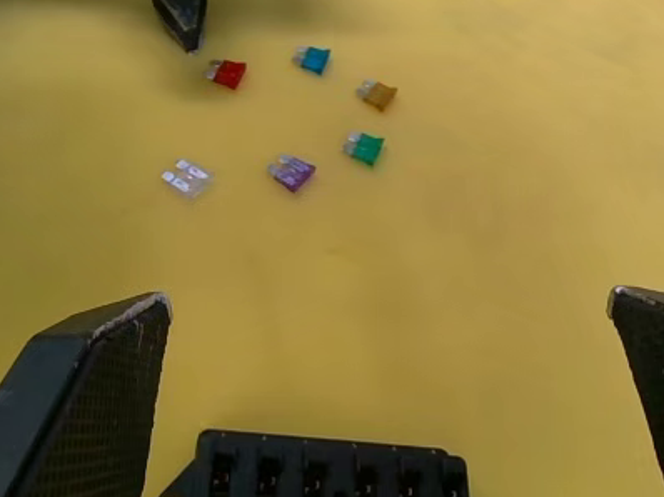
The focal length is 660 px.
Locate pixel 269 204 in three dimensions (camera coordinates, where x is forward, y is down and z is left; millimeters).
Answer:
(299, -20, 28)

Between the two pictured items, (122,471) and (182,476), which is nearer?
(122,471)

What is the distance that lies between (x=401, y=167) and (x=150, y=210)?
0.122 meters

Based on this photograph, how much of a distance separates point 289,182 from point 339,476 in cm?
14.0

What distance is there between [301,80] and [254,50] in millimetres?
32

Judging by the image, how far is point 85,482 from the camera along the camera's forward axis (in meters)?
0.069

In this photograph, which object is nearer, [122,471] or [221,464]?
[122,471]

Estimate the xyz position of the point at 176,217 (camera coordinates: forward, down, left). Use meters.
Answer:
(0.285, -0.013, 0.068)

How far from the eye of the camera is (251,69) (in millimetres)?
344

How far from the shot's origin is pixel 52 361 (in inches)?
2.77

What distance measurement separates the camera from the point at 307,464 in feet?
0.694

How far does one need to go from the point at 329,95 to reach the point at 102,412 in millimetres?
287

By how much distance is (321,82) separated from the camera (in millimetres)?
347

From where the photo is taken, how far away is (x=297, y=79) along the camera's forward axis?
34.5 centimetres

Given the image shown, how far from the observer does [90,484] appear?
7.0 cm

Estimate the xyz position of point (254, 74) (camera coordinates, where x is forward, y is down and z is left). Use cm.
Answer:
(34.2, -9.1, 4.0)

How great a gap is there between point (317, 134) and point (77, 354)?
0.265m

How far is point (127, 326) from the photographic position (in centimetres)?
8.4

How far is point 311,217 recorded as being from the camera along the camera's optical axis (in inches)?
11.74
